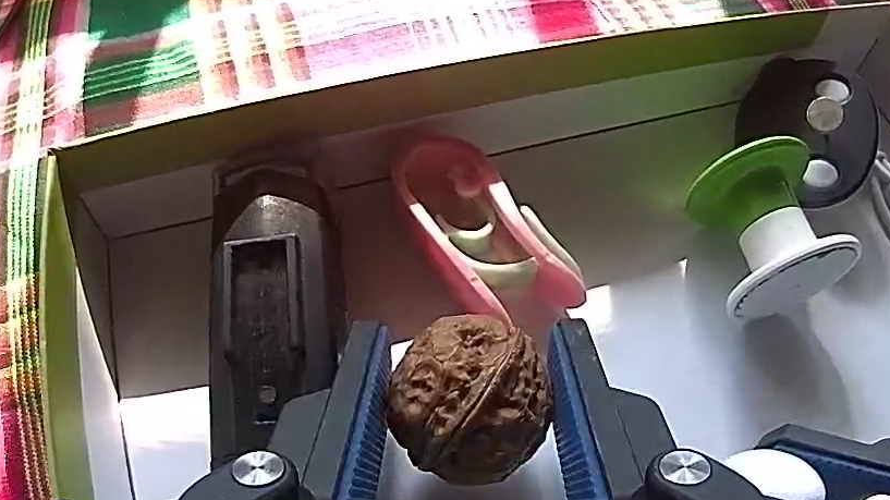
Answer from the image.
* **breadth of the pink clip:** 0.8 inches
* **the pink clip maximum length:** 1.6 inches
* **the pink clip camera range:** 5.5 inches
